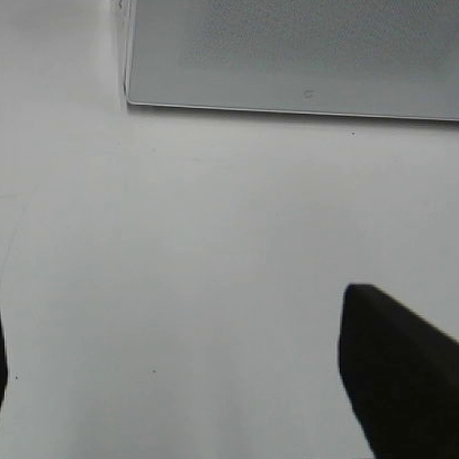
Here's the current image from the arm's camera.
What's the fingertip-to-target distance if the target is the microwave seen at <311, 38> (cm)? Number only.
41.4
